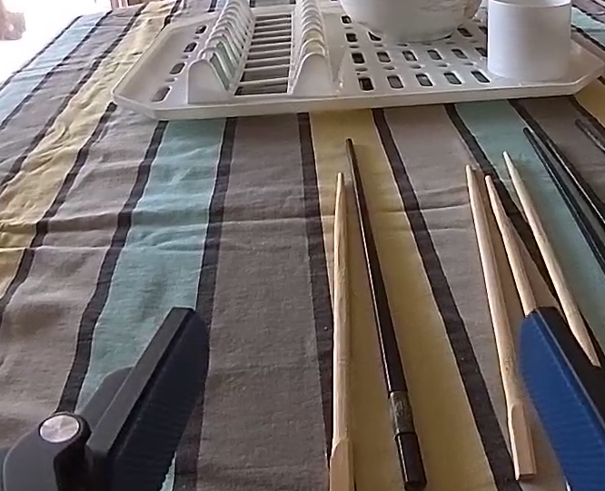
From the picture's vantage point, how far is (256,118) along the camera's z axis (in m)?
0.39

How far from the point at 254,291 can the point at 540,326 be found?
0.16 m

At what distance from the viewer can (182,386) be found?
0.10m

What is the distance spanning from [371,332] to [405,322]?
0.01 metres

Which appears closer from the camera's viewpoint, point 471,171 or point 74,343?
point 74,343

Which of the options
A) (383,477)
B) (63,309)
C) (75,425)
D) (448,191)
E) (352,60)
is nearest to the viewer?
(75,425)

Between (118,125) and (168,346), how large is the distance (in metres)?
0.34

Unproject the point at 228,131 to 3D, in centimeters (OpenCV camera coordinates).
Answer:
(-5.2, -7.8, 37.7)

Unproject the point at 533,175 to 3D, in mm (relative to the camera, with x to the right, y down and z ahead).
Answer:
(135, -39, 306)

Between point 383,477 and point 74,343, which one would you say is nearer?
point 383,477

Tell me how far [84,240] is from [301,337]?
5.41 inches

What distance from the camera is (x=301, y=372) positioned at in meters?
0.21

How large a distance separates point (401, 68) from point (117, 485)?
422 millimetres

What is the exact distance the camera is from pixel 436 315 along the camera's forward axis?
9.02 inches

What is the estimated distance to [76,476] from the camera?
0.238ft

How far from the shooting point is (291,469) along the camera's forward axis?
0.18 meters

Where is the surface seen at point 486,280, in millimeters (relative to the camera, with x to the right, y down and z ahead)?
(81, 17, 239)

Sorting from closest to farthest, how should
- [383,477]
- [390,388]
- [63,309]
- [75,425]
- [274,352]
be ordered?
1. [75,425]
2. [383,477]
3. [390,388]
4. [274,352]
5. [63,309]

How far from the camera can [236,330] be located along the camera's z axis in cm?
23.1

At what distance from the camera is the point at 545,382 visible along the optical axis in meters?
0.10

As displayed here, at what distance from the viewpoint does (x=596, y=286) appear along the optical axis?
23.0 cm

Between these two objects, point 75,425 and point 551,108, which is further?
point 551,108

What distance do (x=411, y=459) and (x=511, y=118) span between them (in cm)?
27.6
